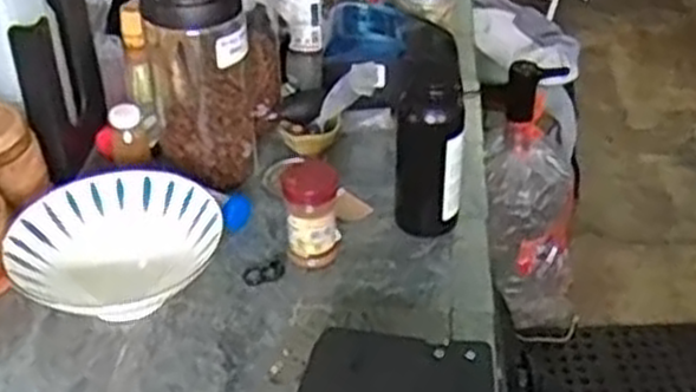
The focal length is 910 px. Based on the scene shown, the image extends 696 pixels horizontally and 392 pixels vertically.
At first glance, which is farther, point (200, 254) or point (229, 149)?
point (229, 149)

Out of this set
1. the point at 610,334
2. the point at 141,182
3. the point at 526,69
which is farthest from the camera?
the point at 610,334

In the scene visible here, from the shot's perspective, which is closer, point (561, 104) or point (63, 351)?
point (63, 351)

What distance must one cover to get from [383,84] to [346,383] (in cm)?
46.8

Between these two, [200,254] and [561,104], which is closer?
[200,254]

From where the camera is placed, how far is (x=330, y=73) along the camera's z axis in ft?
3.592

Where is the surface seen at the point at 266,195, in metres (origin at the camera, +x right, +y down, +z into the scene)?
(-0.089, -0.001, 1.015)

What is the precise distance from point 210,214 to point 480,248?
0.284 meters

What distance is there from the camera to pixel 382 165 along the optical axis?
44.48 inches

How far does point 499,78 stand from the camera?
200.9cm

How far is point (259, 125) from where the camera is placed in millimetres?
1072

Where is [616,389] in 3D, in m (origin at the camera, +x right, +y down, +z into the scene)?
(0.575, 0.415, 1.907)

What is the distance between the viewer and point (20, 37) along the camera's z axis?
0.940 meters

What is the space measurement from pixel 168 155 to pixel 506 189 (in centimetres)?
102.3

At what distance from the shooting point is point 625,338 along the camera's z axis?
203.2 cm

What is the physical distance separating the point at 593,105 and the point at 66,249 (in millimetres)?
2078

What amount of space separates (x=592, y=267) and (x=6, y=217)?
1.575m

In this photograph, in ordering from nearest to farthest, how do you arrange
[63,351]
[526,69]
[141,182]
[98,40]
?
[63,351], [141,182], [98,40], [526,69]

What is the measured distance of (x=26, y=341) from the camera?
33.55 inches

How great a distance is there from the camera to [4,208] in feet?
2.928

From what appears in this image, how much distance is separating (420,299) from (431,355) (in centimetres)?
12.9

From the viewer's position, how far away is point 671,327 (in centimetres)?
206.1

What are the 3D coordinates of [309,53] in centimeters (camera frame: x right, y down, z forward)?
(-5.2, -19.5, 125.0)
